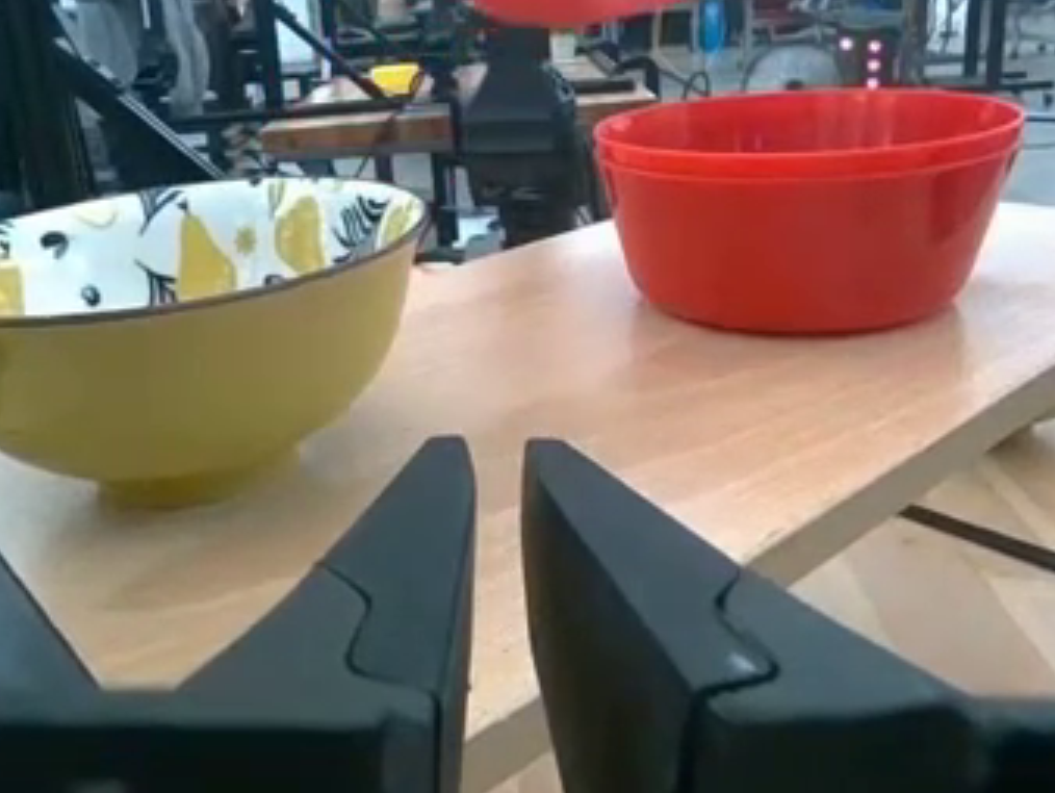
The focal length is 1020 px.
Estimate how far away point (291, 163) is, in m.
1.741
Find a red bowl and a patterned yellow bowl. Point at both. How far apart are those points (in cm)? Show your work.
Red bowl: pixel (763, 257), depth ≈ 27.1 cm
Patterned yellow bowl: pixel (145, 329), depth ≈ 17.0 cm
Gap in the image plane ≈ 14.1 cm
Depth gap = 27.1 - 17.0 = 10.1 cm
Straight-line distance = √(gap in the image plane² + depth gap²) = √(14.1² + 10.1²) = 17.3 cm
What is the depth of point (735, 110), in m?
0.358
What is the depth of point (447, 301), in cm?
34.5
